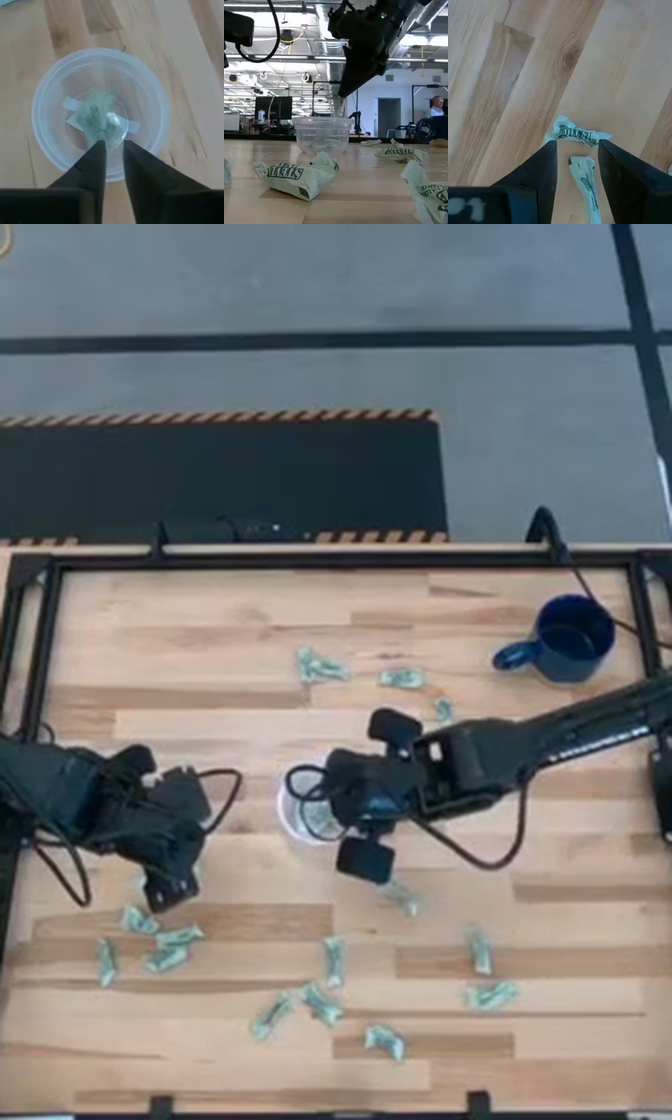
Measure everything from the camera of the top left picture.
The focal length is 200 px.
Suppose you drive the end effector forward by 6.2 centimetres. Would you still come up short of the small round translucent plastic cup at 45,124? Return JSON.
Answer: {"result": false}
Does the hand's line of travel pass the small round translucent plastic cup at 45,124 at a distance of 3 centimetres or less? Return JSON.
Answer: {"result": false}
